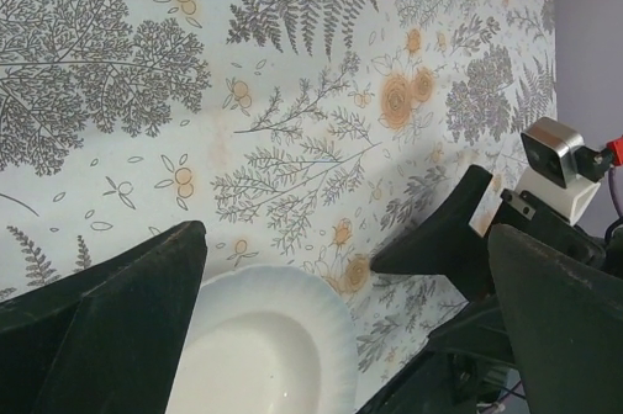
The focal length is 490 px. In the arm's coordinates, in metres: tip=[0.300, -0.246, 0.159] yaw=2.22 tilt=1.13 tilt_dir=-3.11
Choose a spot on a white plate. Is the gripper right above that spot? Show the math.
White plate: pixel (263, 392)
Going straight down, the gripper lands at: (130, 202)
Offset right in the image: about 0.080 m
Offset up in the image: about -0.126 m
Image right, in the arm's axes = (cos(yaw), sin(yaw)) = (cos(2.22), sin(2.22)) = (-0.605, 0.797)
Image up, in the arm's axes = (-sin(yaw), cos(yaw)) = (-0.797, -0.605)
Move = offset right * image right + offset up * image up = 0.080 * (-0.605, 0.797) + (-0.126) * (-0.797, -0.605) = (0.052, 0.140) m
Goal = tip + move = (0.300, -0.246) + (0.052, 0.140) = (0.352, -0.106) m
Distance to move = sqrt(0.052^2 + 0.140^2) = 0.149 m
Lined up (within 0.02 m)? 0.149 >= 0.02, so no
